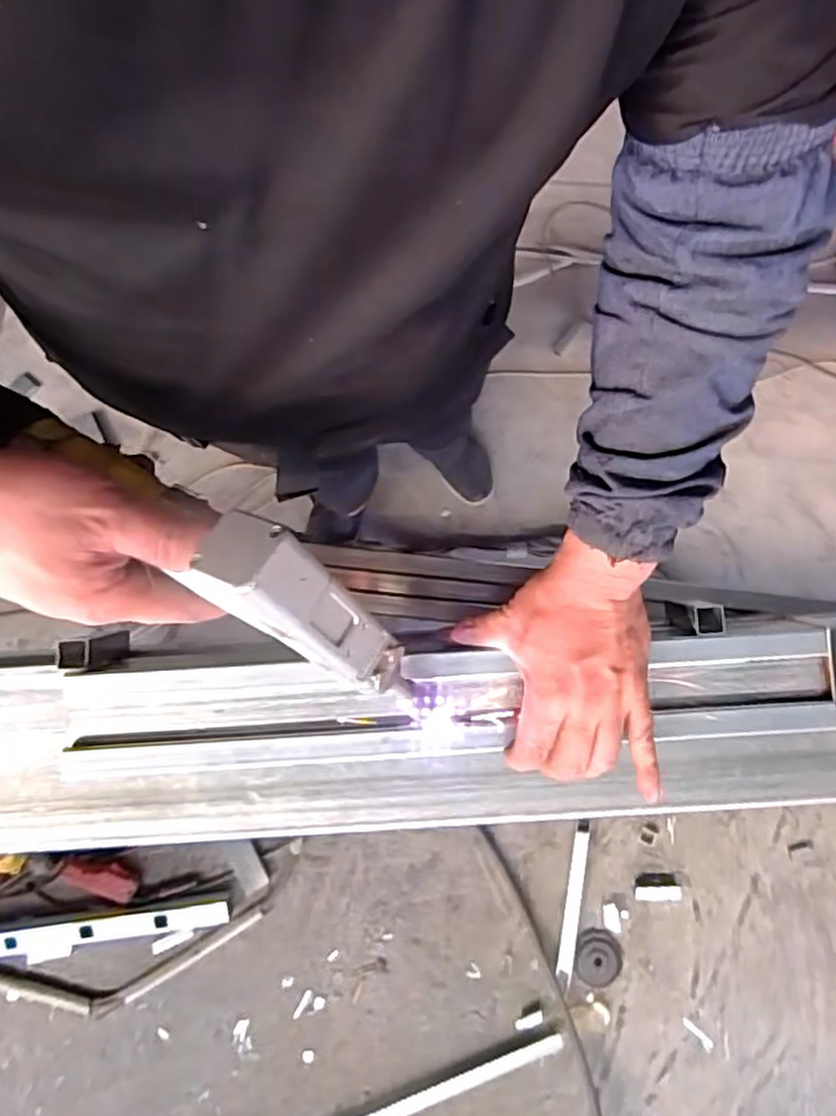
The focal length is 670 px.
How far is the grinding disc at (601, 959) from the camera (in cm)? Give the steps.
Edges: (598, 928), (598, 990)
Physical span ≈ 11.6 cm
Span in pixels = 990 − 928 = 62 px
Distance = focal length × physical span / span in pixels = 670 × 11.6 / 62 = 125.4 cm
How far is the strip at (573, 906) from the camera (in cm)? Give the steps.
Edges: (584, 823), (562, 986)
Physical span ≈ 31.5 cm
Span in pixels = √((584 − 562)² + (986 − 823)²) = 164 px
Distance = focal length × physical span / span in pixels = 670 × 31.5 / 164 = 128.7 cm
